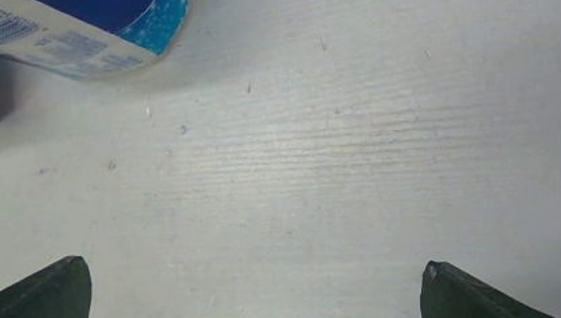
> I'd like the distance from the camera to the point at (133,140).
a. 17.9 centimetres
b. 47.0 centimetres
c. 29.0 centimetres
c
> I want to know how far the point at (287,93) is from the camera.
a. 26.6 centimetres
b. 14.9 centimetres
a
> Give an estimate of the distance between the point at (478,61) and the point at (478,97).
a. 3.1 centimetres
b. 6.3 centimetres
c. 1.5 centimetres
c
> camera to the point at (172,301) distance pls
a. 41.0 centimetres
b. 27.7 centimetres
b
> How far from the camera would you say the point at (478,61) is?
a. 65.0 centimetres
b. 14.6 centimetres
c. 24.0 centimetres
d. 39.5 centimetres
c
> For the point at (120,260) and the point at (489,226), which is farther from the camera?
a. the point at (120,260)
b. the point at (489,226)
a
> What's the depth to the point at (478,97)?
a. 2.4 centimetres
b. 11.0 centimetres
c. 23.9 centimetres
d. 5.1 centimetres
c
